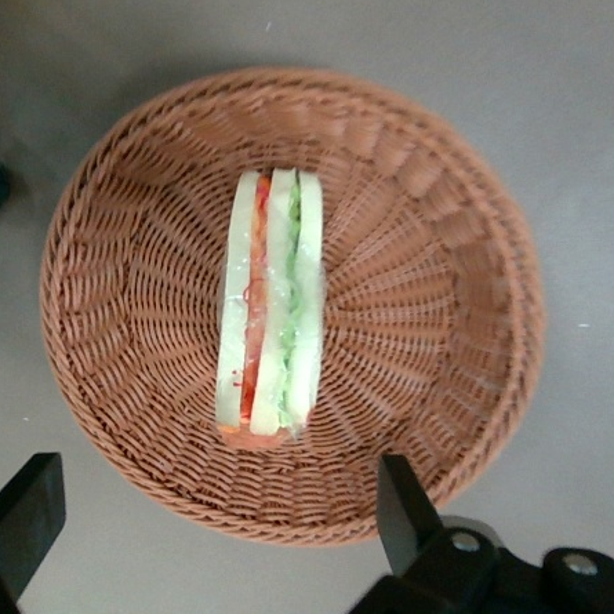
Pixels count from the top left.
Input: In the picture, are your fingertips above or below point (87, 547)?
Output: The fingertips appear above point (87, 547) in the picture.
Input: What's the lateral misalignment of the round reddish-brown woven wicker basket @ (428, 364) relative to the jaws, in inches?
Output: For the round reddish-brown woven wicker basket @ (428, 364): 4.7 inches to the right.
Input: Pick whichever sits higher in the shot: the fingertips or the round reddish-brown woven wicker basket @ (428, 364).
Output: In the shot, the round reddish-brown woven wicker basket @ (428, 364) appears higher than the fingertips.
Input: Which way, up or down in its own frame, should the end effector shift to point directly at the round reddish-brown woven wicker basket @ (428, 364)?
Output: To aim directly at the round reddish-brown woven wicker basket @ (428, 364), the end effector must shift, in its own frame, down.
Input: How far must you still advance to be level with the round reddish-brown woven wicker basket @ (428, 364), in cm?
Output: Around 17.7 centimetres to go.
